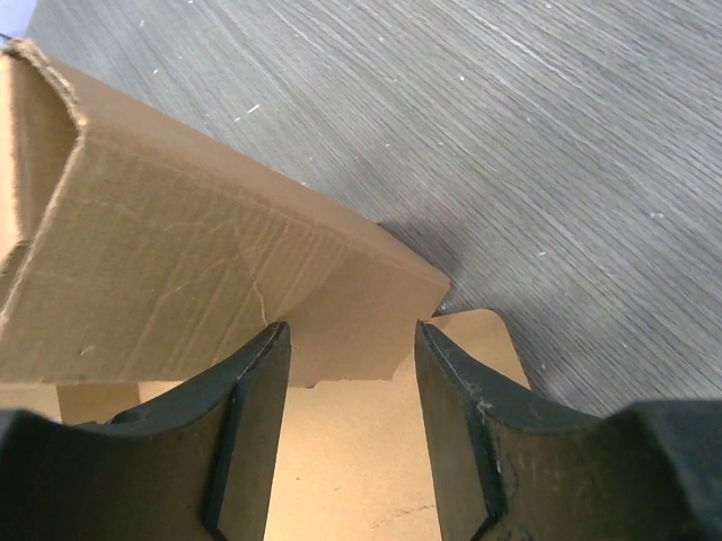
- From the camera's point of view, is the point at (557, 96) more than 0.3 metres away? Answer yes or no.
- no
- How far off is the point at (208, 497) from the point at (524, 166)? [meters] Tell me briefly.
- Close to 0.199 metres.
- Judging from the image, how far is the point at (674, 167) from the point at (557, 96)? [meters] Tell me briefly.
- Around 0.060 metres.
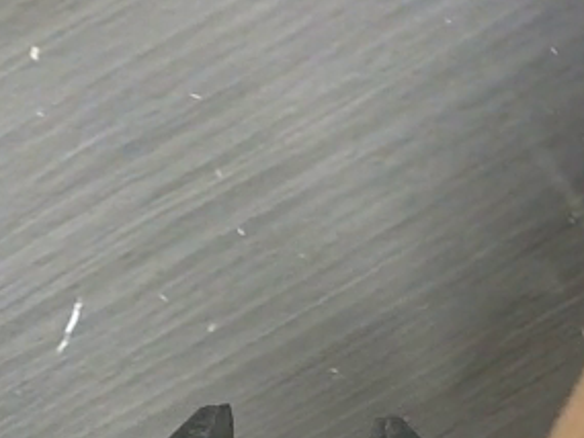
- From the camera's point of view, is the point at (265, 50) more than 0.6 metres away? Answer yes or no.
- no
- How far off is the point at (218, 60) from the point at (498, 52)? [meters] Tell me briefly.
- Close to 0.120 metres.
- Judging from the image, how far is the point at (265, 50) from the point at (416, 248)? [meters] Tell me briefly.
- Around 0.108 metres.
